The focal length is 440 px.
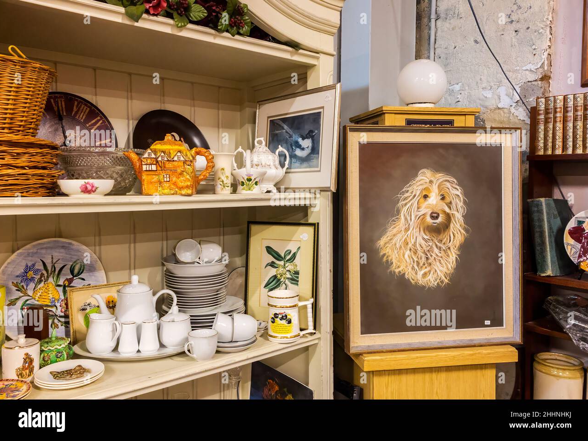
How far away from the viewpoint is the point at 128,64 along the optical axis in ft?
4.71

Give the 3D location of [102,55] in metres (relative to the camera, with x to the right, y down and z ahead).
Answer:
(-0.58, -0.50, 1.35)

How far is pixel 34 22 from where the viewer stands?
107 cm

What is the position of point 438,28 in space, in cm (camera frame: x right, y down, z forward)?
(70, -93, 215)

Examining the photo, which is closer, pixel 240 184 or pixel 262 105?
pixel 240 184

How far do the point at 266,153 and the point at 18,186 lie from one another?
2.30 ft

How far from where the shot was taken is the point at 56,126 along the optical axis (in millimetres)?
1287

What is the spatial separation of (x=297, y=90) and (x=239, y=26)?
0.36 metres

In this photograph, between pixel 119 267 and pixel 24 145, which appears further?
pixel 119 267

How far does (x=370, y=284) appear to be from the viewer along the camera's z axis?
56.9 inches

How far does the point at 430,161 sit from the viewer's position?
148 cm

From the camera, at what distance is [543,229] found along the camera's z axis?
165cm

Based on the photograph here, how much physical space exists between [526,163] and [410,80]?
0.65 metres

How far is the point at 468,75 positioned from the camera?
204 cm

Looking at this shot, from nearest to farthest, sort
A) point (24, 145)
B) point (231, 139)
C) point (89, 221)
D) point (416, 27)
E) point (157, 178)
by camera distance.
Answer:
point (24, 145)
point (157, 178)
point (89, 221)
point (231, 139)
point (416, 27)

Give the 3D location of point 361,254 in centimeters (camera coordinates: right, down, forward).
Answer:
(22, 11, 145)

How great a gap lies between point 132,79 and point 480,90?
147cm

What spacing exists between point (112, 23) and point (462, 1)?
5.42ft

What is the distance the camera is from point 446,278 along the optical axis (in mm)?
1473

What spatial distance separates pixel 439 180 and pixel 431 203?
81mm

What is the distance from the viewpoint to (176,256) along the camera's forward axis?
4.62 ft

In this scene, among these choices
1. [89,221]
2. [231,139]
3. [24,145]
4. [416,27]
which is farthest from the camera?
[416,27]

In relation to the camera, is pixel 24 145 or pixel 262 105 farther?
pixel 262 105
